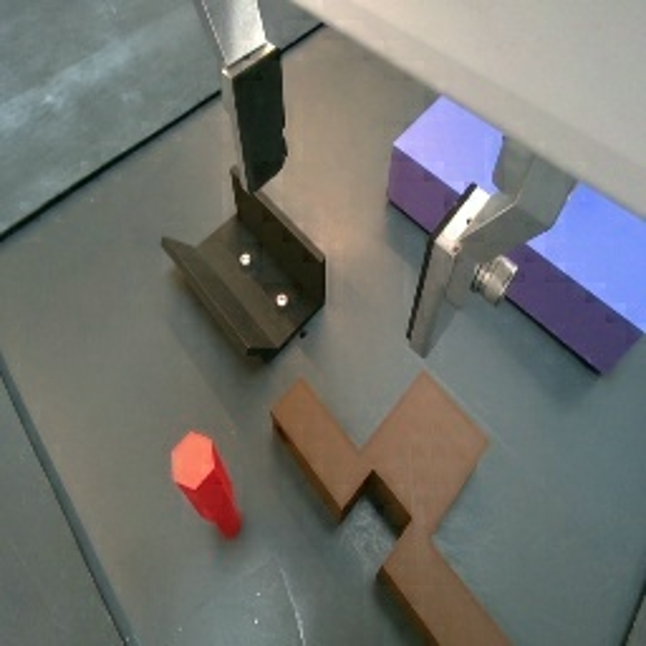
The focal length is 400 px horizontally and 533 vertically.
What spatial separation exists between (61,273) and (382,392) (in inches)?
12.27

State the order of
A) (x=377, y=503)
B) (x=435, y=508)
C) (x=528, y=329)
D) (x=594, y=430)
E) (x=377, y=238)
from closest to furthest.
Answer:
(x=435, y=508), (x=377, y=503), (x=594, y=430), (x=528, y=329), (x=377, y=238)

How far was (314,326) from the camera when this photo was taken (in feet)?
1.145

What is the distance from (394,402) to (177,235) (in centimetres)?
24.4

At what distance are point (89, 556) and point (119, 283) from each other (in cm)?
18.1

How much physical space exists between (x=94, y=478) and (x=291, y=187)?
27.4 cm

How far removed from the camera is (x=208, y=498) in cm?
20.8

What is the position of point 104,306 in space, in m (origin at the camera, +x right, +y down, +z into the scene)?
(-0.193, -0.011, 0.357)

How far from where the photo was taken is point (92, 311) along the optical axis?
35.4 centimetres

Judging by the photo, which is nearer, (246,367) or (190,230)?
(246,367)

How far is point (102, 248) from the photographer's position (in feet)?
1.269

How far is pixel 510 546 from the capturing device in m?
0.272

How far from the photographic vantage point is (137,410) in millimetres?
315

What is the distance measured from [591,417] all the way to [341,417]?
201mm

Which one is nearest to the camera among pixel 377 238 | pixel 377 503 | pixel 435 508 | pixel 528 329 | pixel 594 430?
pixel 435 508

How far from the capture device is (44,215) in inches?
15.96

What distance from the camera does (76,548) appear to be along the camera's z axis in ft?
0.865

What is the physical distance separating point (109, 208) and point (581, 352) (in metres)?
0.459

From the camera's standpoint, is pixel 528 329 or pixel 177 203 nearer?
pixel 528 329

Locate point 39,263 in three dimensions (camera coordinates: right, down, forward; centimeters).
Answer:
(-26.8, -4.3, 37.8)

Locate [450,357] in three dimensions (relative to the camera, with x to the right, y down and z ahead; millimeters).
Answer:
(115, 22, 336)

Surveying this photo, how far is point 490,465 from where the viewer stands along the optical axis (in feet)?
0.971

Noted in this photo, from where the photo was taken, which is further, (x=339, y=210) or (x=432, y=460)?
(x=339, y=210)
